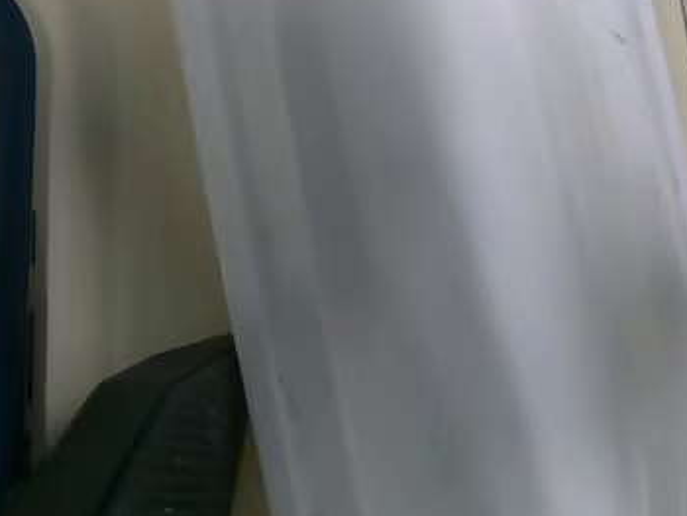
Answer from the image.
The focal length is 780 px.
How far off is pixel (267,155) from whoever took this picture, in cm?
It's roughly 10.3 cm from the lens.
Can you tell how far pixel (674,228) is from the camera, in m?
Roughly 0.128 m from the viewpoint.
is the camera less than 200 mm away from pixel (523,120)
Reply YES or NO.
YES
